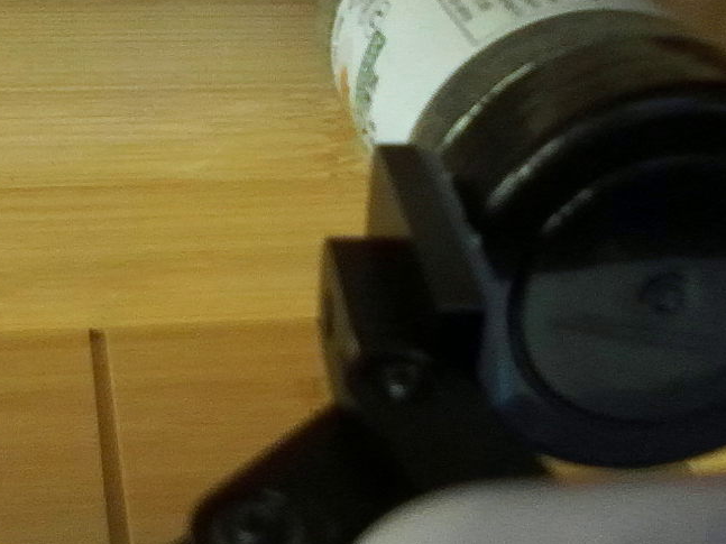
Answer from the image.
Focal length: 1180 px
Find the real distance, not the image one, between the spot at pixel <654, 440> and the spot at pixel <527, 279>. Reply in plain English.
The distance of the spot at pixel <654, 440> from the spot at pixel <527, 279> is about 31 mm.
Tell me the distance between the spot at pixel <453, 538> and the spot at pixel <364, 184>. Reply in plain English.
Going straight from the spot at pixel <453, 538> to the spot at pixel <364, 184> covers 213 mm.
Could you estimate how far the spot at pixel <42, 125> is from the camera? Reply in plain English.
The spot at pixel <42, 125> appears at a camera distance of 271 mm.
